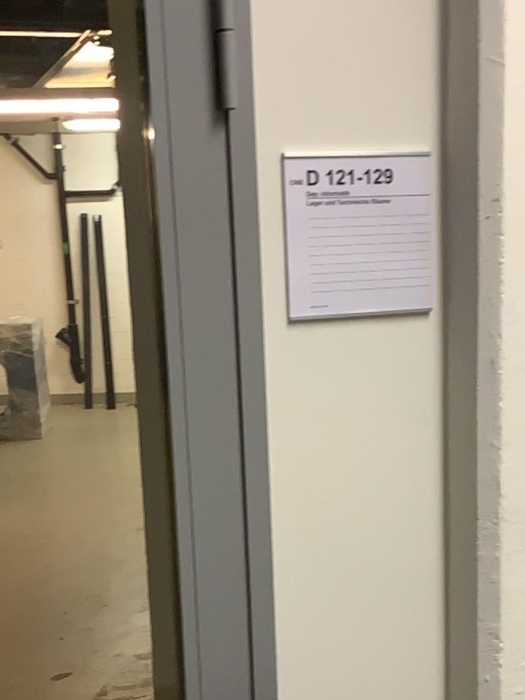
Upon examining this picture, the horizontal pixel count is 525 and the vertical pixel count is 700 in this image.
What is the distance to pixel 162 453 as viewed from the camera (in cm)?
193

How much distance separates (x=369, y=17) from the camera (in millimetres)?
1435

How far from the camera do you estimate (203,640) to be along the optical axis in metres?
1.46

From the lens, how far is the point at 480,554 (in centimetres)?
146

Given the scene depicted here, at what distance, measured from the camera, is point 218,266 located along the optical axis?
1396 mm

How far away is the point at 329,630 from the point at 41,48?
2.45 m

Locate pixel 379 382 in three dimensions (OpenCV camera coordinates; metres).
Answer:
(0.16, 0.05, 1.50)

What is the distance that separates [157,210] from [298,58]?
0.30m

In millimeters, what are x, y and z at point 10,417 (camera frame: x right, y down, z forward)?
(-807, 220, 3511)

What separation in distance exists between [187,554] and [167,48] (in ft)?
2.15

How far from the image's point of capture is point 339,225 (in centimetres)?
145

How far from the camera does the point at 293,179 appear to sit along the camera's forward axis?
56.3 inches

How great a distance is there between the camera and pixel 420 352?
1.51 meters

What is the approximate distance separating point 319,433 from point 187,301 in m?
0.26

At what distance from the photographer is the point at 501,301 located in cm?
141

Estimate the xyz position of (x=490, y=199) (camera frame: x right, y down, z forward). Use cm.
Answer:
(30, -19, 140)
